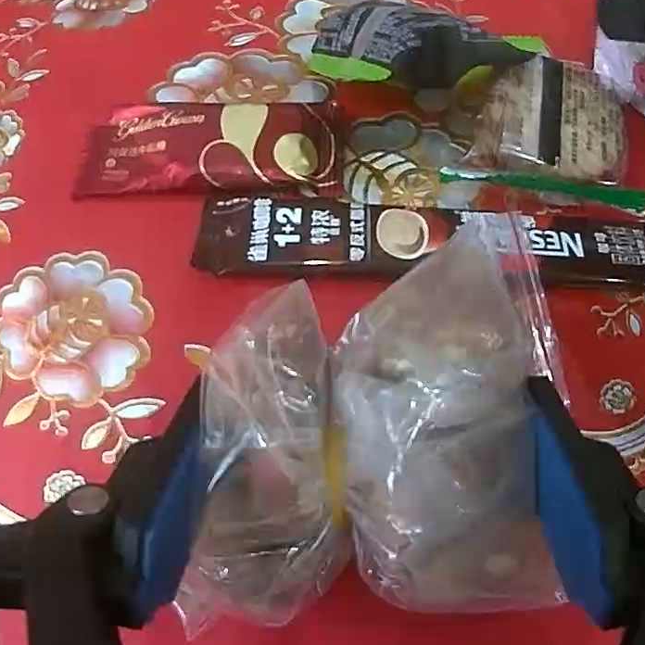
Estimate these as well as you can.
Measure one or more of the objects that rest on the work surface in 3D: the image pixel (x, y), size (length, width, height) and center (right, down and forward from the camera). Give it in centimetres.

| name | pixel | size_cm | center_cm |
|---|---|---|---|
| black green snack packet | [415, 47] | [7.1, 3.2, 4.2] | [3.0, -7.3, 15.9] |

